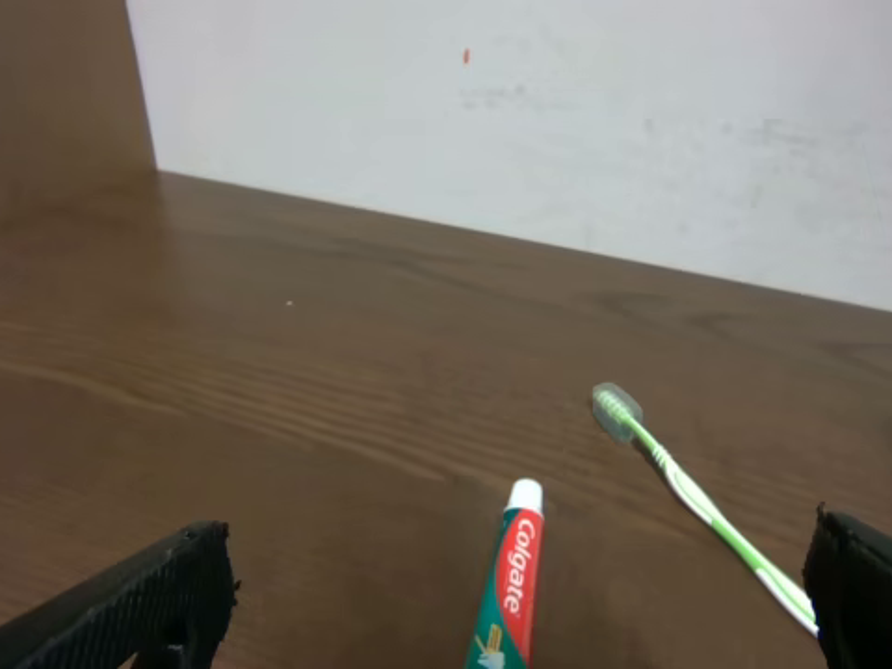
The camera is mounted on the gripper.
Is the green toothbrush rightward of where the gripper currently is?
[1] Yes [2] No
[1] Yes
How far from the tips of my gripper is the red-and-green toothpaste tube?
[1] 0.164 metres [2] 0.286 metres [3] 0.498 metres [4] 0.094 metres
[1] 0.164 metres
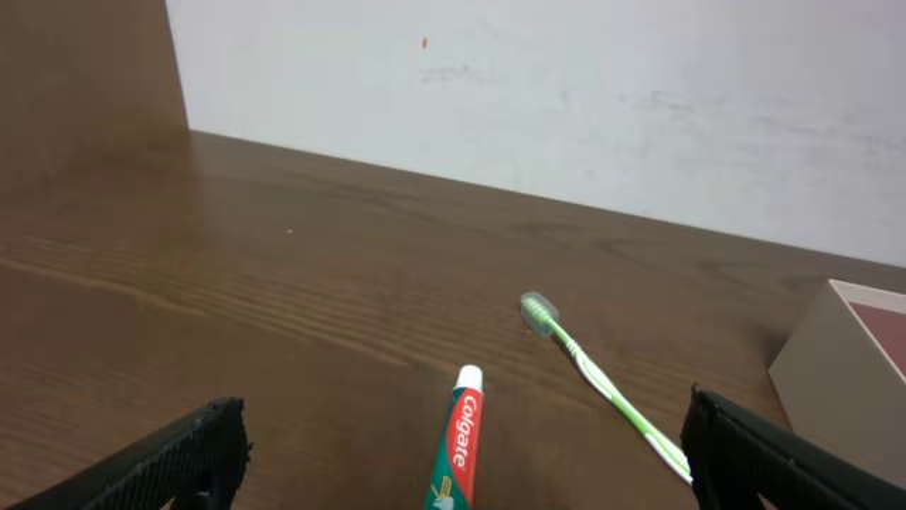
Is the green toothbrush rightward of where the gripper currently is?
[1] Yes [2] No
[1] Yes
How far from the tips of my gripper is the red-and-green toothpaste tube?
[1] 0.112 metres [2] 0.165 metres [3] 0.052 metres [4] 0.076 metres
[2] 0.165 metres
